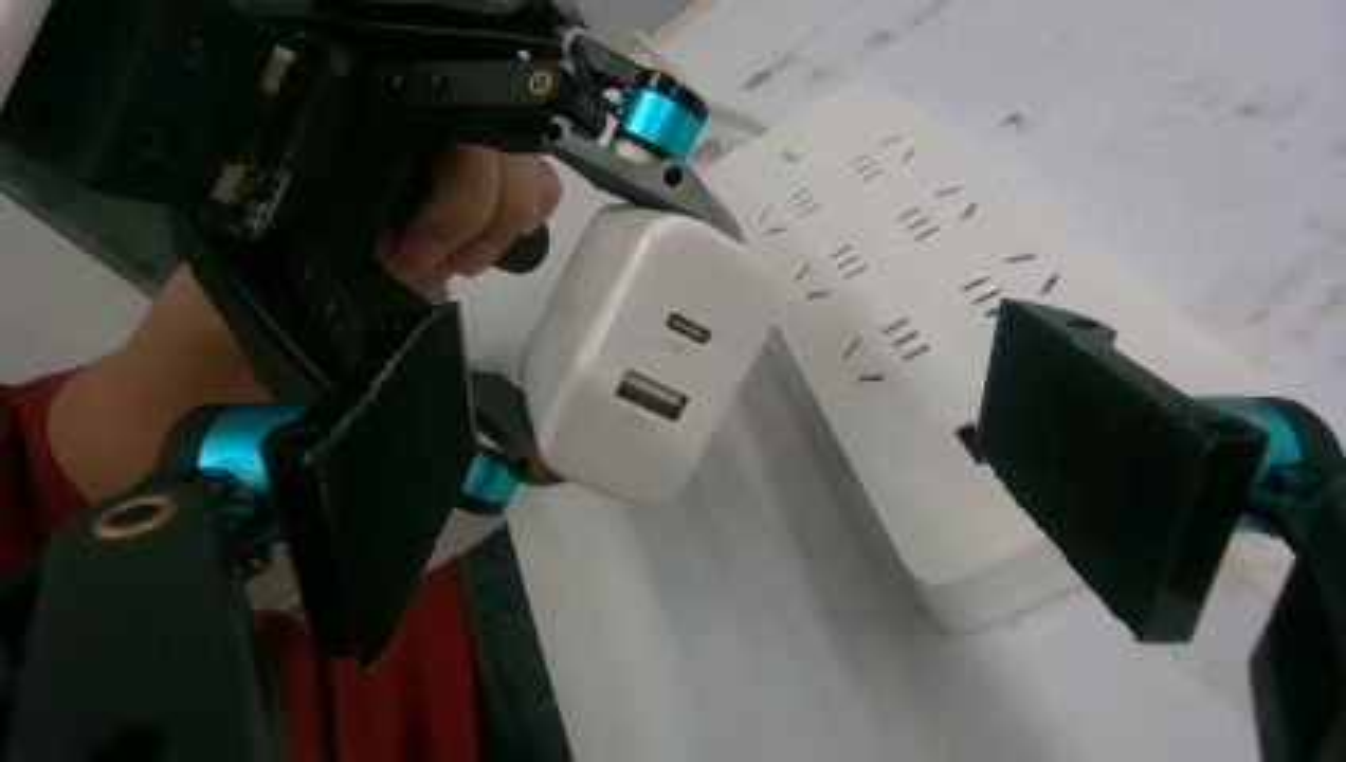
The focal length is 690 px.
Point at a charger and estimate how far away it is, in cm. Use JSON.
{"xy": [652, 373], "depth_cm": 11.9}
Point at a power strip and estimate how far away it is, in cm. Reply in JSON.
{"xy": [906, 300], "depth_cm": 20.7}
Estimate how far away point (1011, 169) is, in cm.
26.2
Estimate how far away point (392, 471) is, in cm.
8.3
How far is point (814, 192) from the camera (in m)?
0.261
